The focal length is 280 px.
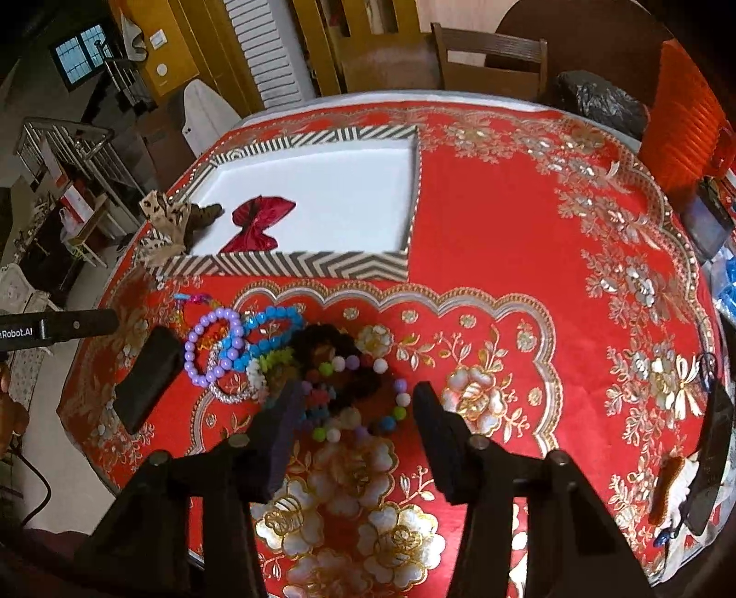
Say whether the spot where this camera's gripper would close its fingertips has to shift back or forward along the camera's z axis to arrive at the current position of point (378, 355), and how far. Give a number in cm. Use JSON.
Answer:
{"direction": "forward", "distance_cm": 6.8}

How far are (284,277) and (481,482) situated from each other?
0.229m

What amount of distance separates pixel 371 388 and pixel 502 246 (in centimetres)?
17.0

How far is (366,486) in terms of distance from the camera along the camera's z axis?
0.154 m

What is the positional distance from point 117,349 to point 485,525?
38.6cm

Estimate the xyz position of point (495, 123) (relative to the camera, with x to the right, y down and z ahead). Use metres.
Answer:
(0.235, -0.321, 0.349)

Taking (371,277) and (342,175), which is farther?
(342,175)

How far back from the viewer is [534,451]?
141 mm

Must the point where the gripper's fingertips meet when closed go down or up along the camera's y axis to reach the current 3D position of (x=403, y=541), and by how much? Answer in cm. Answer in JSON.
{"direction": "down", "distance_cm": 10.4}

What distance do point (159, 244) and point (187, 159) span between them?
891 millimetres

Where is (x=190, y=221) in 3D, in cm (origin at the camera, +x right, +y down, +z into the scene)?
(-20.4, -11.5, 29.3)

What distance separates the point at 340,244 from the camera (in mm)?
255

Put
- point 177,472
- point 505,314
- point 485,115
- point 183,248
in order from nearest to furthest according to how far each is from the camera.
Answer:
point 177,472 → point 505,314 → point 183,248 → point 485,115

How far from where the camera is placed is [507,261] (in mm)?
216

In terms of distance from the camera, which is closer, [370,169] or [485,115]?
[370,169]

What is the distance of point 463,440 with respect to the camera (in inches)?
3.07

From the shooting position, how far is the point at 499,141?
0.317 meters

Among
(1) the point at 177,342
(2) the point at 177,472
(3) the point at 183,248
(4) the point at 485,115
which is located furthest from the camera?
(4) the point at 485,115

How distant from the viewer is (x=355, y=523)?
14.3 cm

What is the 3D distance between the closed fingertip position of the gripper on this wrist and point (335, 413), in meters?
0.061

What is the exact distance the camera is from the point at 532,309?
0.191m

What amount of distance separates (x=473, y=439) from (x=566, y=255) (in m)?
0.229

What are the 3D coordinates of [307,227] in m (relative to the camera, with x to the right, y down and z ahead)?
(-0.050, -0.089, 0.277)

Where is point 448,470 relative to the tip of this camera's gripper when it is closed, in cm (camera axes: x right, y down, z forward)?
(2.6, 0.9, -5.9)

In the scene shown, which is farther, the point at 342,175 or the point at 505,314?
the point at 342,175

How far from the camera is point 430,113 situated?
390 millimetres

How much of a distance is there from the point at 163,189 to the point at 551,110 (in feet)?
4.641
